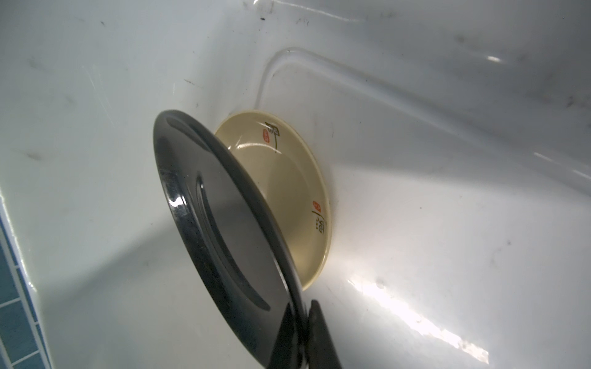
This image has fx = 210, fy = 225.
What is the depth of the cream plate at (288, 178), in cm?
15.1
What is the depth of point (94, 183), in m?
0.146
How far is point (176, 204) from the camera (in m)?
0.151
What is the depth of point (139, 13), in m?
0.111
